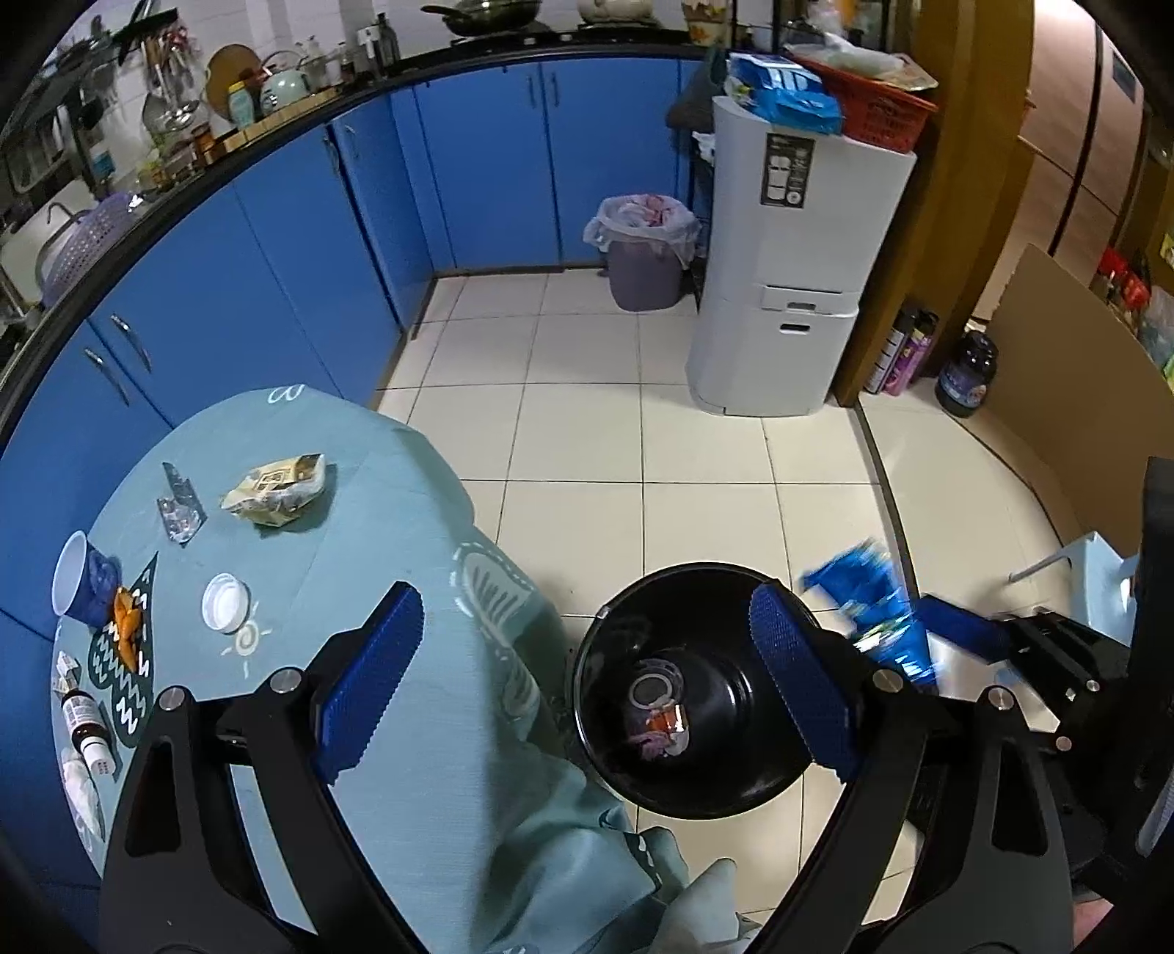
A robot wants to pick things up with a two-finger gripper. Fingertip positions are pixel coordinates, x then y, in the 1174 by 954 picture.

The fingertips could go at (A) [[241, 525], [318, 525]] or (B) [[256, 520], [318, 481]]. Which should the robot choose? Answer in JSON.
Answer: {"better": "A", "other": "too_narrow"}

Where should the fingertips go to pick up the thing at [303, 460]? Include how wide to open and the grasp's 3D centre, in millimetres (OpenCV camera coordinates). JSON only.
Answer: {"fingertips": [[241, 534], [338, 466]], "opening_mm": 90, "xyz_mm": [-200, 20, 254]}

